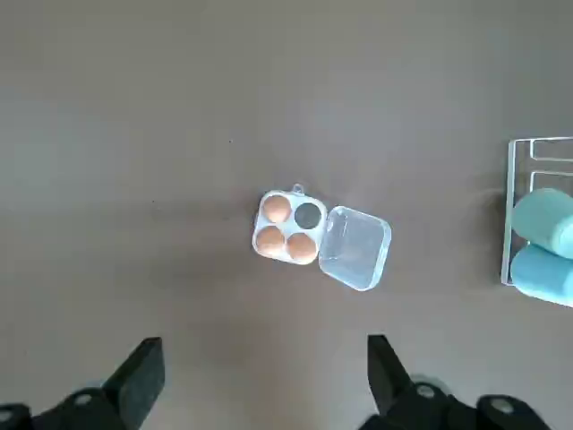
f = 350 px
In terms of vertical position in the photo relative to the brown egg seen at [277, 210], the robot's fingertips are further down.
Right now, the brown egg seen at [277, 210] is 34.9 cm from the gripper tips.
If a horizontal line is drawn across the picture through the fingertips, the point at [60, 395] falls below it.
